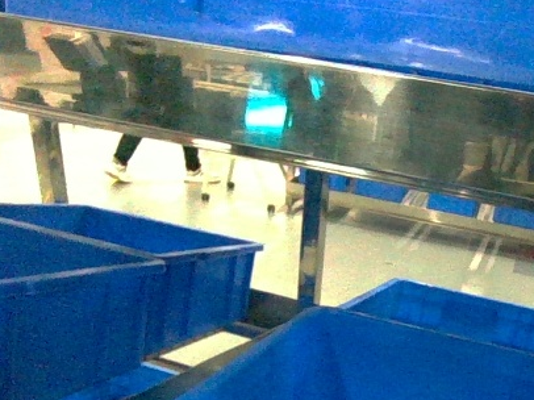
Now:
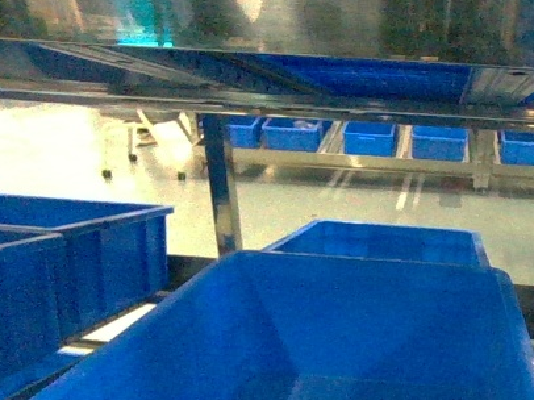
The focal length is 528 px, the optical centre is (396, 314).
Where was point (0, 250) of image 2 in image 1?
[110, 271]
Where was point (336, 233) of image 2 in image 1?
[412, 293]
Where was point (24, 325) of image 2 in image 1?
[115, 341]
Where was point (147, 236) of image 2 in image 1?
[236, 269]
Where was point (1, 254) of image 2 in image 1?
[110, 275]
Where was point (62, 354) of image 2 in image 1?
[142, 369]
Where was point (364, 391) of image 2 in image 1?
out of view
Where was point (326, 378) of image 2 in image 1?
out of view
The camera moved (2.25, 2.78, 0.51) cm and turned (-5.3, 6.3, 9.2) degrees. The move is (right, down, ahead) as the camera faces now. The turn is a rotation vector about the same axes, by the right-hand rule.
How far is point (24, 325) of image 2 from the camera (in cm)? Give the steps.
Match in image 1: (115, 341)
Lens distortion: small
Without the rotation = (115, 341) rotated by (5.3, -6.3, -9.2) degrees = (42, 345)
Parallax in y = 345 - 325 = 20 px
Pixels from centre = 345 - 314 = 31 px
Depth = (focal length * move down - pixels from centre * move ahead) / parallax = (528 * 2.78 - 31 * 0.51) / 20 = (1467.84 - 15.81) / 20 = 1452.03 / 20 = 72.6 cm
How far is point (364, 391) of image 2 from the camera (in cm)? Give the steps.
Match in image 1: out of view, so can't triangulate
Depth ~ 66.6 cm
